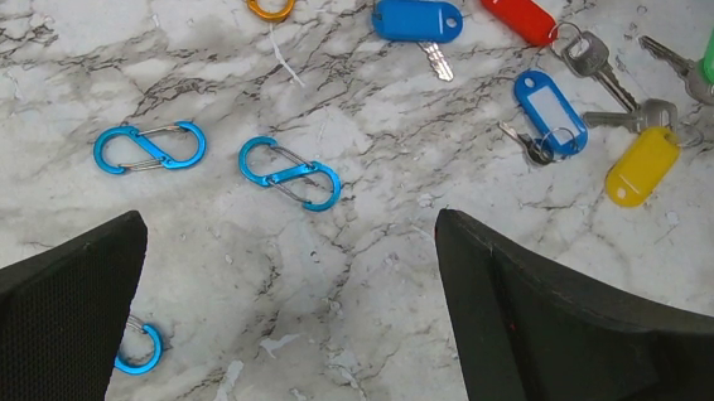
Moving the center of a region of interest from the yellow tag at [654, 153] over to the solid blue tag at [413, 20], is the horizontal move to the left or right? left
Which word wrongly describes where the solid blue tag at [413, 20] is relative to the blue-tagged key at [564, 131], left or right? right
Would the centre of the photo get closer to the blue-tagged key at [564, 131] if the blue-tagged key at [564, 131] were nudged slightly leftward? yes
Pulling a blind down over this picture from the top, which disappears first: the solid blue tag at [413, 20] or the blue-tagged key at [564, 131]? the solid blue tag
With y measured upward from the image's bottom edge, which of the blue-tagged key at [564, 131] or the solid blue tag at [413, 20] comes first when sorting by y ascending? the blue-tagged key
